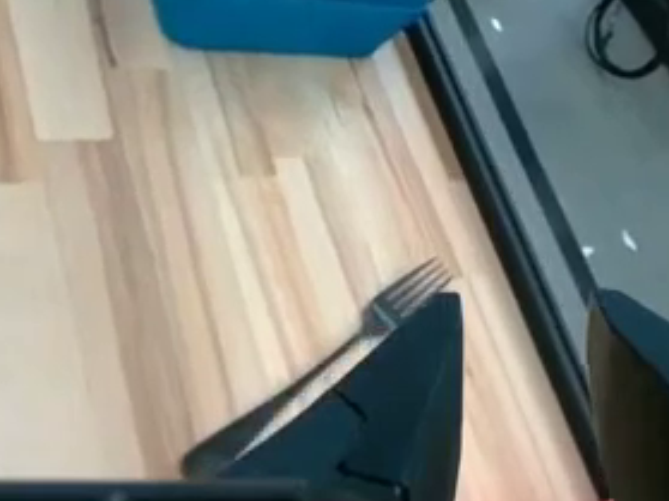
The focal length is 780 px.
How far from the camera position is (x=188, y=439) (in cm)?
41.9

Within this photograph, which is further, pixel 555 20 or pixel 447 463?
pixel 555 20

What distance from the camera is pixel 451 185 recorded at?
58.1 cm

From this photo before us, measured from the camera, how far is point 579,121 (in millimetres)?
2092

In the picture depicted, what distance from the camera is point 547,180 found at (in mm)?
1924

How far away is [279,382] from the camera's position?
1.488 feet

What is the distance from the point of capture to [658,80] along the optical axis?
2388mm

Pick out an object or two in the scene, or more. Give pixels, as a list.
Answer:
- dark fork (329, 360)

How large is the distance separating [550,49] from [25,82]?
6.454ft

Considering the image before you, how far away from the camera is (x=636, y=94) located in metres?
2.291

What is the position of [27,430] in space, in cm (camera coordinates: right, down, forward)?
(-13.8, 8.1, 39.0)

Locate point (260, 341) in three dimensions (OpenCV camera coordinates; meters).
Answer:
(-0.040, 0.051, 0.460)

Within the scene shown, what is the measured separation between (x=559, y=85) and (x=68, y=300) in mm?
1936

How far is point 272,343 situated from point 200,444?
70 millimetres

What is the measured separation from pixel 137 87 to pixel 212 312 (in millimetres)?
152

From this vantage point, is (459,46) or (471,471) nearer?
(471,471)

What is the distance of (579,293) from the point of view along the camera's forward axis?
1790mm

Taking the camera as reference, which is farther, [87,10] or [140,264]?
[87,10]
